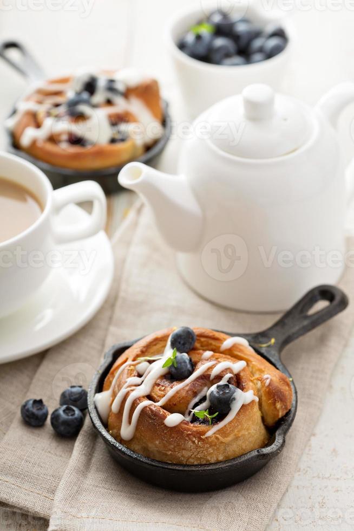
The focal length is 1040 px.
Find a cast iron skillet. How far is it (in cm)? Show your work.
Pixel: (250, 459)
Edge pixels: (138, 476), (346, 300)
Size in pixels = √((346 - 138)² + (476 - 300)²) = 272 px
True size ≈ 13.5 cm
Distance from the camera = focal length × true size / size in pixels = 1040 × 13.5 / 272 = 51.6 cm
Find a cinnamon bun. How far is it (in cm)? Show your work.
Pixel: (192, 397)
Edge pixels: (94, 397), (291, 397)
Size in pixels = 291 - 94 = 197 px
True size ≈ 9.8 cm
Distance from the camera = focal length × true size / size in pixels = 1040 × 9.8 / 197 = 51.7 cm
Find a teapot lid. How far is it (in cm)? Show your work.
Pixel: (260, 123)
Edge pixels: (211, 123), (310, 124)
Size in pixels = √((310 - 211)² + (124 - 123)²) = 99 px
True size ≈ 5.5 cm
Distance from the camera = focal length × true size / size in pixels = 1040 × 5.5 / 99 = 57.8 cm
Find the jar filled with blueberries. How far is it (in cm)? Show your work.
Pixel: (231, 40)
Edge pixels: (179, 39), (287, 41)
Size in pixels = √((287 - 179)² + (41 - 39)²) = 108 px
True size ≈ 7.8 cm
Distance from the camera = focal length × true size / size in pixels = 1040 × 7.8 / 108 = 75.1 cm
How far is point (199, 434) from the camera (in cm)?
49.8
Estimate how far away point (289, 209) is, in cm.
58.0
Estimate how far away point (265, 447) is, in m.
0.507
